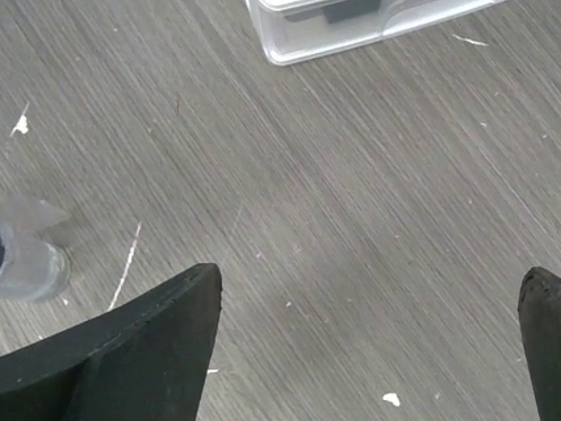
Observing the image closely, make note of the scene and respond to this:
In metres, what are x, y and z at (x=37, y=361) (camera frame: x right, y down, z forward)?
(-0.035, 0.022, 0.091)

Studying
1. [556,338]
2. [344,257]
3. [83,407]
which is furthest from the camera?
[344,257]

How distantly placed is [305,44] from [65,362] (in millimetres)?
305

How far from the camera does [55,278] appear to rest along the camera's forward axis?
0.34m

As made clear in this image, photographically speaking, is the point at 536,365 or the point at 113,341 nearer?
the point at 113,341

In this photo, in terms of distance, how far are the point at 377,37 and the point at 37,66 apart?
218 millimetres

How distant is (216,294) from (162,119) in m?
0.24

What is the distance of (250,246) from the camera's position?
354 mm

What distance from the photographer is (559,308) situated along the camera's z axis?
0.11 meters

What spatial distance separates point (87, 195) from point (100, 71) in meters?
0.08

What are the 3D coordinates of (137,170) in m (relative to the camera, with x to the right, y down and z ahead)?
(-0.086, -0.025, 0.368)

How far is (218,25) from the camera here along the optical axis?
1.268 feet

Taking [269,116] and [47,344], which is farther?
[269,116]

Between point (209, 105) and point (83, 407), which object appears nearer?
point (83, 407)

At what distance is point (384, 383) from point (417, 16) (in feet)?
0.77

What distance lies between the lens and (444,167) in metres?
0.36

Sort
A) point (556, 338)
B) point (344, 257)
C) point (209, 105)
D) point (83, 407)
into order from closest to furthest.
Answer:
point (83, 407), point (556, 338), point (344, 257), point (209, 105)

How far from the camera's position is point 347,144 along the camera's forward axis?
1.197ft

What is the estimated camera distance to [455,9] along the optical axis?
368mm

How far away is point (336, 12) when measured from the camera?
12.96 inches

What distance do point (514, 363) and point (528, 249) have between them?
7.2cm

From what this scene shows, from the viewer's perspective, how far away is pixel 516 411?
0.32m

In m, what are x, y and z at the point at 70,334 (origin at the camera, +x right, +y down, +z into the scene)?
(-0.036, 0.022, 0.106)
